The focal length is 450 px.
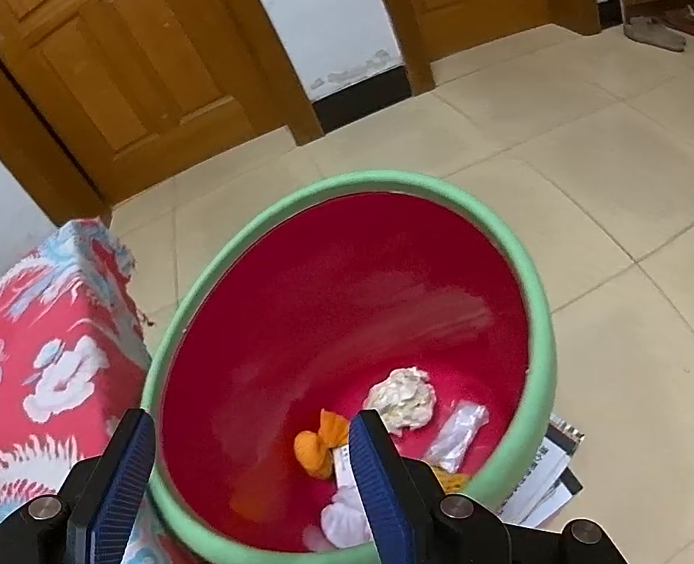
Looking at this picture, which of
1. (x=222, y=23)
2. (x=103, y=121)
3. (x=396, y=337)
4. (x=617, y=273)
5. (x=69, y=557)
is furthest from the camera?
(x=103, y=121)

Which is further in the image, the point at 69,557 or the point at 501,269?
the point at 501,269

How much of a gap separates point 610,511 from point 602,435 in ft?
0.418

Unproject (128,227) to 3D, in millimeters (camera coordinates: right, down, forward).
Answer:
(-790, -209, 1521)

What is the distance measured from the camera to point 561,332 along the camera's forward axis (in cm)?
77.4

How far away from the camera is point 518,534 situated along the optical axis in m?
0.075

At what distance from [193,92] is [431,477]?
1649mm

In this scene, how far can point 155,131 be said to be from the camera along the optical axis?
1.521 metres

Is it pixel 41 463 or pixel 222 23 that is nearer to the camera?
pixel 41 463

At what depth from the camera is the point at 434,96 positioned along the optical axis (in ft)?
4.769

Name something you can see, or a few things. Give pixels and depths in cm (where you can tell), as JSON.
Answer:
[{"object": "clear wrapper", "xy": [459, 429]}, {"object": "orange wad", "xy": [316, 445], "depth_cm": 40.7}, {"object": "crumpled white paper", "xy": [401, 395], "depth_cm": 42.5}]

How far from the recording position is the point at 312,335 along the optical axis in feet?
1.266

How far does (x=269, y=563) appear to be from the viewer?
0.161 meters

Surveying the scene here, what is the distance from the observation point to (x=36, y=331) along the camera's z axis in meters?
0.288

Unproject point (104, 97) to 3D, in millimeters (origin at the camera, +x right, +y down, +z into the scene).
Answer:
(-839, -686, 1372)

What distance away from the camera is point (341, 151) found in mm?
1387

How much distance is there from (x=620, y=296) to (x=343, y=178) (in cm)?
73.0

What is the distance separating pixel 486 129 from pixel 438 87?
0.347 m
